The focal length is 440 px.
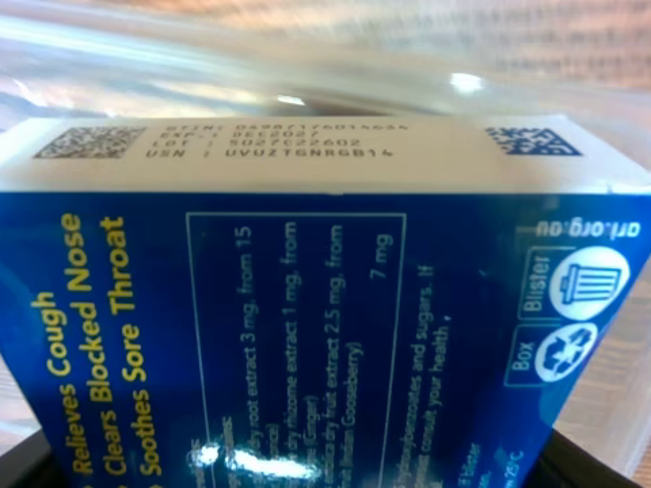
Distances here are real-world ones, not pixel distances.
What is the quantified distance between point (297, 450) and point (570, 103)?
154 millimetres

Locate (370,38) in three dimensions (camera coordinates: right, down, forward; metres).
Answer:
(0.016, -0.073, 0.158)

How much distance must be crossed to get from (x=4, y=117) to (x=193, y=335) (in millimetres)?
185

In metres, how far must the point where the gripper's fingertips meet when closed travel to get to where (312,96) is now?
0.114

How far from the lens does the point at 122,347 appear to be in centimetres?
5.2

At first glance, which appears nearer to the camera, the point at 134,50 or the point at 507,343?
the point at 507,343

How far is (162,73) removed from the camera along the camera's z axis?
0.166 metres

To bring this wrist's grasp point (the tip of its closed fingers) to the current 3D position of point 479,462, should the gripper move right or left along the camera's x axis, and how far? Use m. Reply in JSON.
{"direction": "right", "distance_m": 0.028}

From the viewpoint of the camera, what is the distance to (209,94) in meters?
0.167

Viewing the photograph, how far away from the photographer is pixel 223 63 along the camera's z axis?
0.537 ft

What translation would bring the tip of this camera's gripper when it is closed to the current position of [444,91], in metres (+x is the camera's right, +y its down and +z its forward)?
(0.049, -0.089, 0.066)

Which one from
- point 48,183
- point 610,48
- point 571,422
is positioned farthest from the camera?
point 571,422

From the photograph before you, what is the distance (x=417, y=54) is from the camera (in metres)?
0.158

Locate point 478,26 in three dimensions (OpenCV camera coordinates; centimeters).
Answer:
(5.2, -7.5, 15.4)

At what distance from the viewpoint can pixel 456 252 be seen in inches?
1.91

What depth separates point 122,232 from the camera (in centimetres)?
4.6

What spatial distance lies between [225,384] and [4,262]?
2.9 cm

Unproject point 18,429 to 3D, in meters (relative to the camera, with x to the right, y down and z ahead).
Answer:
(-0.167, 0.101, 0.226)

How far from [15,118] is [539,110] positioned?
208 mm

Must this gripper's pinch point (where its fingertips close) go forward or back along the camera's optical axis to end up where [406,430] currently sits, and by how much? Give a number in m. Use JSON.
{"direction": "back", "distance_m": 0.035}

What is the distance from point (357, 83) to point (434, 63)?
28 millimetres

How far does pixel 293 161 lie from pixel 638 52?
15.8cm

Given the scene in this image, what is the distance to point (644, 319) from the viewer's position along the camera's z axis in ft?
0.588

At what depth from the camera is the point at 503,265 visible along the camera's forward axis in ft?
0.162

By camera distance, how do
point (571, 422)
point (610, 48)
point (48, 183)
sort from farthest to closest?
point (571, 422) > point (610, 48) > point (48, 183)

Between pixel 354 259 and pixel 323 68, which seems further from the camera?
pixel 323 68
